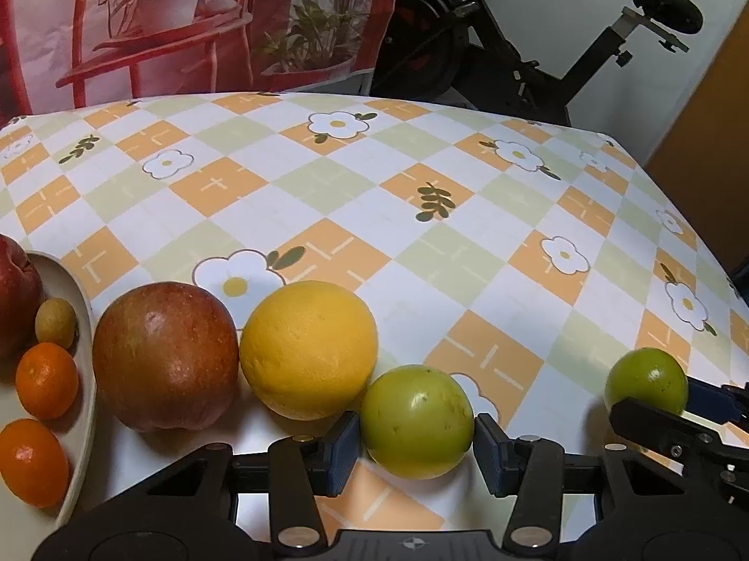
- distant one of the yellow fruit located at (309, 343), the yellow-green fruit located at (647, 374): The yellow-green fruit
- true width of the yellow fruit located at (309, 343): 2.1 inches
